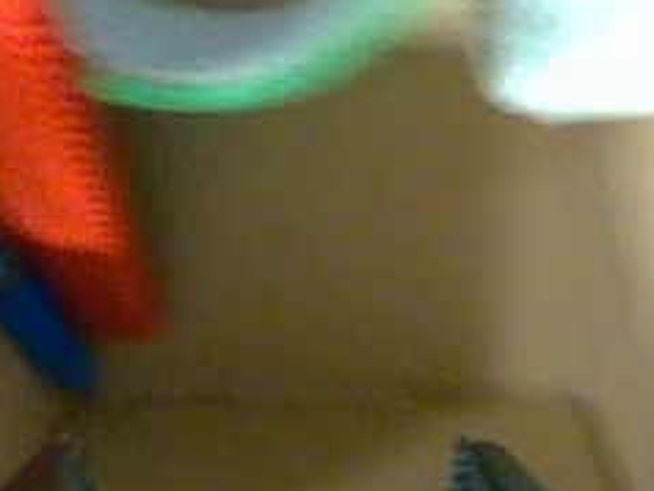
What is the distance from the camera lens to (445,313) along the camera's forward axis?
223 mm

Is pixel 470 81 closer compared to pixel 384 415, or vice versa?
pixel 470 81

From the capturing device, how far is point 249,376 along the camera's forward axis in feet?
0.767

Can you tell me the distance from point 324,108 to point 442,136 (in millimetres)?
28

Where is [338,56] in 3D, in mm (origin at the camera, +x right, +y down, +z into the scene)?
(2, -32, 151)

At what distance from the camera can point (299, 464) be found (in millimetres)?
217

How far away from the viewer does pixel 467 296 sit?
0.726ft

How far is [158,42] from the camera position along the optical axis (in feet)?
0.557

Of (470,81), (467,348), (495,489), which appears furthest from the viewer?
(467,348)

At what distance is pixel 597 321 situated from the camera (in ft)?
0.728

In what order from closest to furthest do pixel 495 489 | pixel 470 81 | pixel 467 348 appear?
pixel 495 489, pixel 470 81, pixel 467 348

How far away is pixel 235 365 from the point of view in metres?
0.232

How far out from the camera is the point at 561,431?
23.2cm

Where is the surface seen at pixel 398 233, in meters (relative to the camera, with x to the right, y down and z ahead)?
(0.017, -0.003, 0.215)

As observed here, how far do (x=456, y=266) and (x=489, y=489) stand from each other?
13.6 centimetres

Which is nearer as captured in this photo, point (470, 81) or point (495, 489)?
point (495, 489)

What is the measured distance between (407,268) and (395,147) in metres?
0.031

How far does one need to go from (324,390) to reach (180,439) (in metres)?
0.038

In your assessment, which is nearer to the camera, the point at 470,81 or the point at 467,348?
the point at 470,81

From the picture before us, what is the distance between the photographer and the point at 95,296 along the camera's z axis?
0.200 m

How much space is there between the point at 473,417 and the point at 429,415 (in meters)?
0.011

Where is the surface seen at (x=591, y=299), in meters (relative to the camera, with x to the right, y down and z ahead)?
(0.063, 0.012, 0.220)
